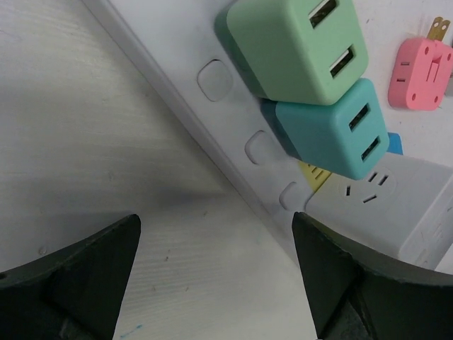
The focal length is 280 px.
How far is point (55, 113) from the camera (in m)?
0.12
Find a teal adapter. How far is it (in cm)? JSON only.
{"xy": [340, 137], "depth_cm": 10.5}
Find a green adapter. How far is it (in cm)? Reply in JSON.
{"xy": [302, 47], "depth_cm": 8.7}
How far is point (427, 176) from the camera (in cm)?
14.4
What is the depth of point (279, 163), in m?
0.15
